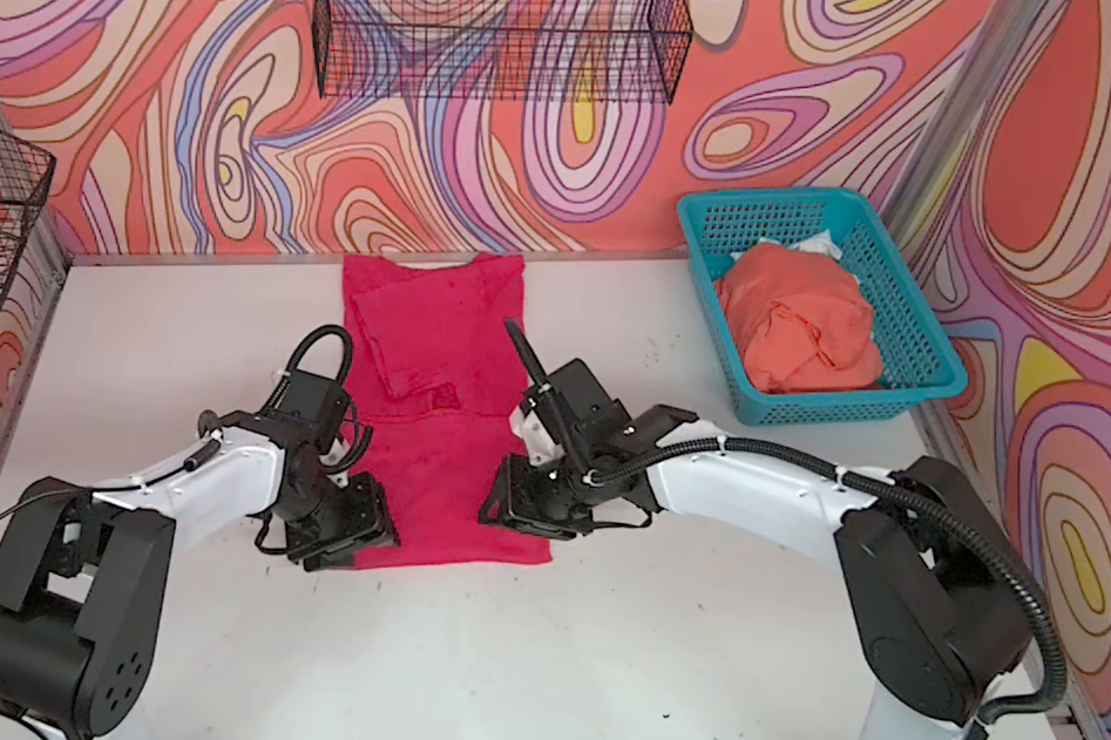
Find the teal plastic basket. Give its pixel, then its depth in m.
(712, 230), 1.206 m
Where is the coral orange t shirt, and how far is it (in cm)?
(801, 324), 107.1 cm
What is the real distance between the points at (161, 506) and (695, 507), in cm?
38.2
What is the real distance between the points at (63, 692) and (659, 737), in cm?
58.2
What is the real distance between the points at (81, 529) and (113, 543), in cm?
5.0
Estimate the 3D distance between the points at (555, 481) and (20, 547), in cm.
46.7
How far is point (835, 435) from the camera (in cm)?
103.2
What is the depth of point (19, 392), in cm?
113.8
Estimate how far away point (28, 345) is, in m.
1.193
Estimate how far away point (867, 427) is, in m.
1.065
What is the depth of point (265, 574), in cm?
92.7
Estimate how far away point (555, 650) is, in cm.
88.1
